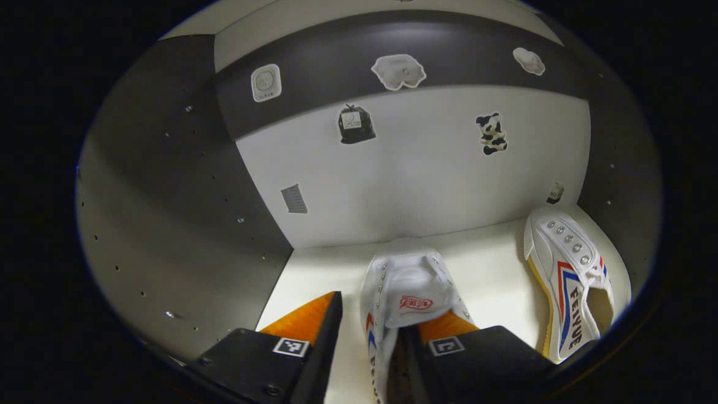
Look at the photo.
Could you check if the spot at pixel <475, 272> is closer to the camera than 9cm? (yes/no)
No.
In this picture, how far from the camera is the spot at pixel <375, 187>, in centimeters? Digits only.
21.7
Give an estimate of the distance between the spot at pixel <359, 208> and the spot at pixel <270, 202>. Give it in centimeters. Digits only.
12.0
